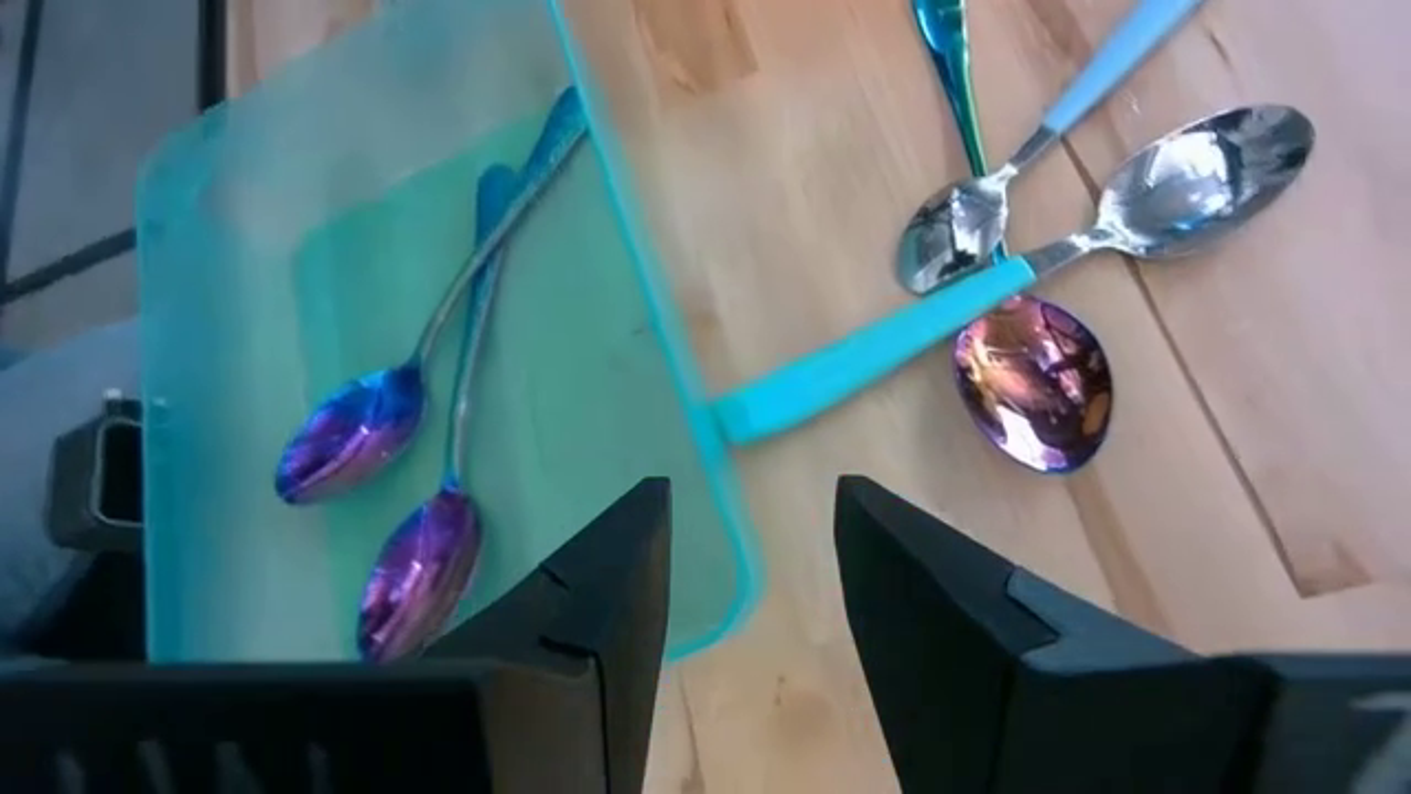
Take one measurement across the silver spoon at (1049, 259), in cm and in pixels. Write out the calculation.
Real span ≈ 19.3 cm
Endpoints: (718, 425), (1312, 128)
Apparent span = sqrt((1312 - 718)^2 + (425 - 128)^2) = 664 px
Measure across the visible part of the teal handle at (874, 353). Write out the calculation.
Real span ≈ 11.1 cm
Endpoints: (721, 429), (1036, 275)
Apparent span = sqrt((1036 - 721)^2 + (429 - 275)^2) = 351 px
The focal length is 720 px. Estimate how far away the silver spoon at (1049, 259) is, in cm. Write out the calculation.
Distance from the camera = focal length * real span / apparent span = 720 * 19.3 / 664 = 20.9 cm
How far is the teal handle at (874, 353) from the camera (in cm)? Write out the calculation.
Distance from the camera = focal length * real span / apparent span = 720 * 11.1 / 351 = 22.8 cm
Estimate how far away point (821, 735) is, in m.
0.215
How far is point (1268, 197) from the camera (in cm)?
20.5
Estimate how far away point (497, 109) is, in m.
0.326
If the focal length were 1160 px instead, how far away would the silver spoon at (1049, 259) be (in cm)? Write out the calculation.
Distance from the camera = focal length * real span / apparent span = 1160 * 19.3 / 664 = 33.7 cm
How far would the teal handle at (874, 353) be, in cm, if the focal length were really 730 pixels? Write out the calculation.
Distance from the camera = focal length * real span / apparent span = 730 * 11.1 / 351 = 23.1 cm
